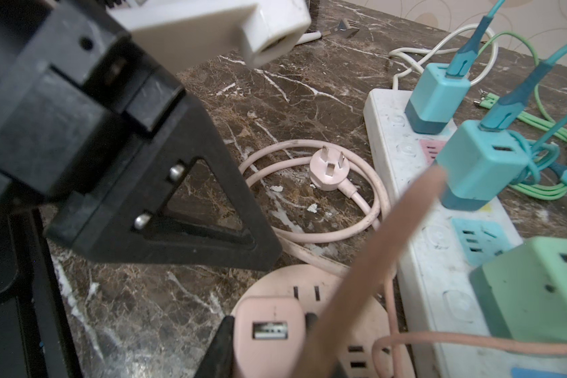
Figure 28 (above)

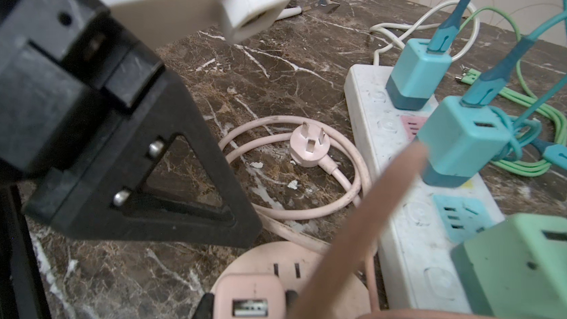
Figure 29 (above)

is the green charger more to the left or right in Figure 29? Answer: right
